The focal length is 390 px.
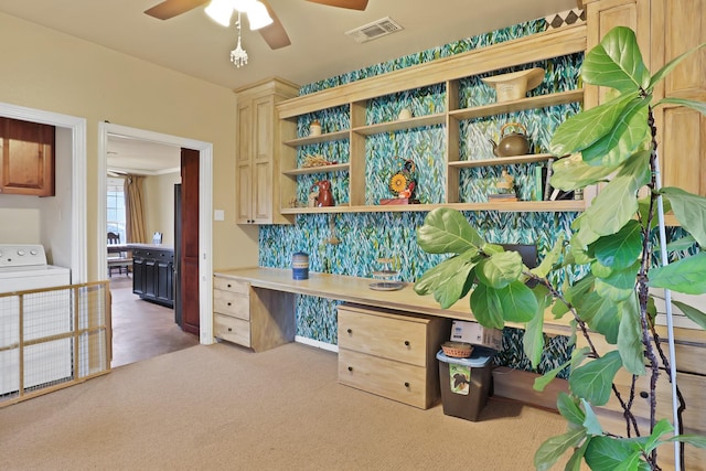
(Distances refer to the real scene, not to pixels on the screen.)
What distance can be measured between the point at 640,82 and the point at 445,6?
2276 mm

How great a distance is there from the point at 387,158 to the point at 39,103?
2681mm

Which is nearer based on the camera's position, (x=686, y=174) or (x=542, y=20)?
(x=686, y=174)

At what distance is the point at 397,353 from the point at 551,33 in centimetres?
227

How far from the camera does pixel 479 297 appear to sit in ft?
2.41

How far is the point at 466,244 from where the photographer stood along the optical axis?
746 millimetres

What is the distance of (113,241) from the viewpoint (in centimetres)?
920

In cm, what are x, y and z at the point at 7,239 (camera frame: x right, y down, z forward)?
(-293, 4, 328)

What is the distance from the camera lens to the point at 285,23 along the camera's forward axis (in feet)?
8.99

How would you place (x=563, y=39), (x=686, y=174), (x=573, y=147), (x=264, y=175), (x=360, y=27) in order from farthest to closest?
(x=264, y=175), (x=360, y=27), (x=563, y=39), (x=686, y=174), (x=573, y=147)

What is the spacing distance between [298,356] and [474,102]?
268 centimetres

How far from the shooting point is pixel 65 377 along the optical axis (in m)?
2.99

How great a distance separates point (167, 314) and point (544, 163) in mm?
4952

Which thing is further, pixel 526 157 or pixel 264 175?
pixel 264 175

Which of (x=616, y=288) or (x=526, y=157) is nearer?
(x=616, y=288)

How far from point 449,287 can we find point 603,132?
0.34 metres

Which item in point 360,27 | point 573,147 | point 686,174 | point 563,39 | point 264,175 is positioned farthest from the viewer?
point 264,175

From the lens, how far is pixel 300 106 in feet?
12.2

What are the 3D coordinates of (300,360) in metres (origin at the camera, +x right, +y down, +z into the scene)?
(-0.48, 1.14, 3.55)

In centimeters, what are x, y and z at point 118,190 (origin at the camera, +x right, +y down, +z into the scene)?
(-578, -111, 954)

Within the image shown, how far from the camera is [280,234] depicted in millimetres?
4258

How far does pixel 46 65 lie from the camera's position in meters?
2.85

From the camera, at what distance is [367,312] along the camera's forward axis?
110 inches
